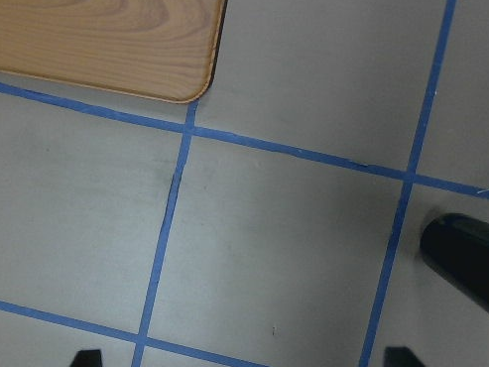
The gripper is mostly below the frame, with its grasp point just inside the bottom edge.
<question>How far off is the wooden tray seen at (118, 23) from the fingertips in each gripper direction? No need to be exact. Tell me briefly.</question>
<answer>Estimate: 11 centimetres left, 21 centimetres up and 36 centimetres forward.</answer>
